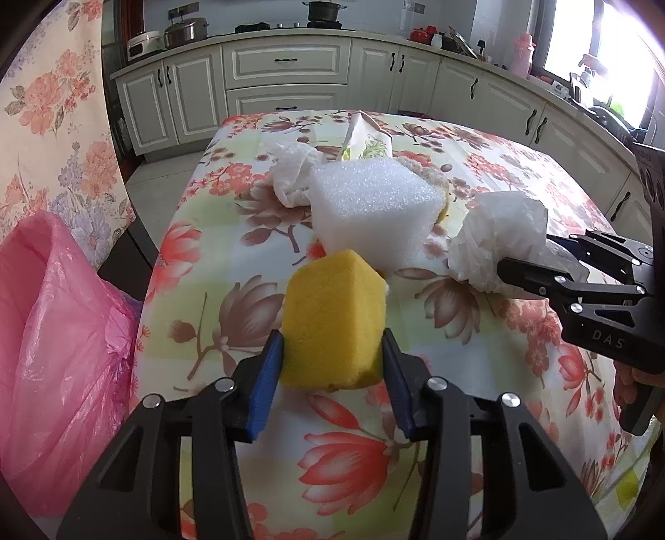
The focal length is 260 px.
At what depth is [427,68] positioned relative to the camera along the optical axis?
1.146m

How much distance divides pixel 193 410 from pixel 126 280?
614mm

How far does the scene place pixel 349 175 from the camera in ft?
0.466

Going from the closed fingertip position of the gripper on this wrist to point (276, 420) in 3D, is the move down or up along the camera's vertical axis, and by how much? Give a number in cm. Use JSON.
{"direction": "down", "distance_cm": 4.4}

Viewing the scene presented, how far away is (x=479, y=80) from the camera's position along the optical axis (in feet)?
2.839

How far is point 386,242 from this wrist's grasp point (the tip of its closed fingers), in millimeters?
65

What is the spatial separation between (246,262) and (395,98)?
1.672 metres

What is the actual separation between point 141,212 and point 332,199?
57.63 inches

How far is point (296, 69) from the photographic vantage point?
3.693ft

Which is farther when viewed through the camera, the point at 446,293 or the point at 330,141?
the point at 330,141

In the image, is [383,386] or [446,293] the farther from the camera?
[446,293]

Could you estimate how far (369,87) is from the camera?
4.139 ft

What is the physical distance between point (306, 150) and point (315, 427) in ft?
0.628

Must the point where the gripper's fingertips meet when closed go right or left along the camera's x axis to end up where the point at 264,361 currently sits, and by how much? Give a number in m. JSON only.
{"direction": "left", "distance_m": 0.026}

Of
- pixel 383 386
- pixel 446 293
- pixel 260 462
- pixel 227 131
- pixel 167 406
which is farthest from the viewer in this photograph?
pixel 227 131

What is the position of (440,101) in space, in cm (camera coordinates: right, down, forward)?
(69.4, -108.7, 124.2)

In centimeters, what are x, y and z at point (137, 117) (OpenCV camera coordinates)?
(-126.8, -102.4, 108.2)

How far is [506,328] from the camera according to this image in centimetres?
15.6

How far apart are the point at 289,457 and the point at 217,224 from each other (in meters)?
0.180

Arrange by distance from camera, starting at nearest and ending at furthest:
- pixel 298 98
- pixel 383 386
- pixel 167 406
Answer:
pixel 167 406 < pixel 383 386 < pixel 298 98

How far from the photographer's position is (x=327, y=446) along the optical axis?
112 millimetres

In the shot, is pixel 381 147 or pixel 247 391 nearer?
pixel 247 391

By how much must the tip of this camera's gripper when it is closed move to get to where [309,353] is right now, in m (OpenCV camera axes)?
(-0.009, 0.001, -0.021)

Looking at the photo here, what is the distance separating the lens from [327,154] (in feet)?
0.904

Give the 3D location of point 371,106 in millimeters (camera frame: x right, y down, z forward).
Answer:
(258, -1066, 1373)

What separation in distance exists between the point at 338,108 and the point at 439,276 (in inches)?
61.95

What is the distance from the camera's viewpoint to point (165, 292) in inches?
6.19
